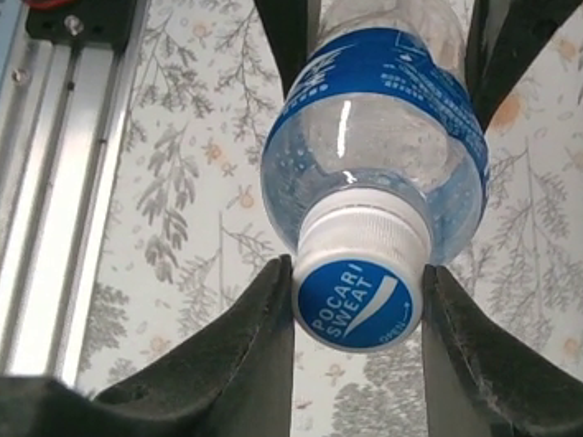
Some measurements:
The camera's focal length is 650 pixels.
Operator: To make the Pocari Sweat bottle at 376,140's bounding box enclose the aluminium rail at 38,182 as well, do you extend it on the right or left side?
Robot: left
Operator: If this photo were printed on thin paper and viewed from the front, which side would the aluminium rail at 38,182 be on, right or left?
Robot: left
